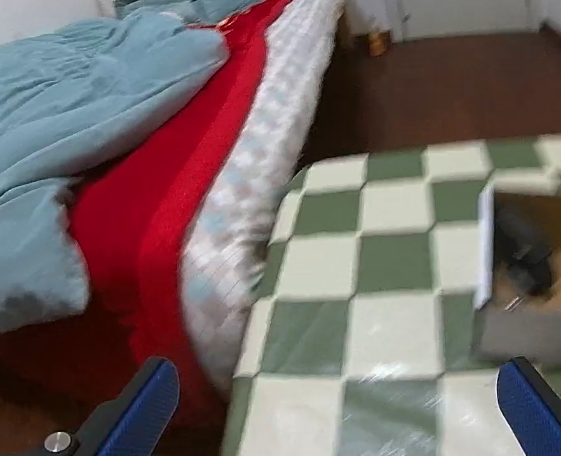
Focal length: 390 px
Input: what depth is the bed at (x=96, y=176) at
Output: approximately 573 mm
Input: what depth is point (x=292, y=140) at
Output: approximately 629 mm
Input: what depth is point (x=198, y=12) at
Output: approximately 1735 mm
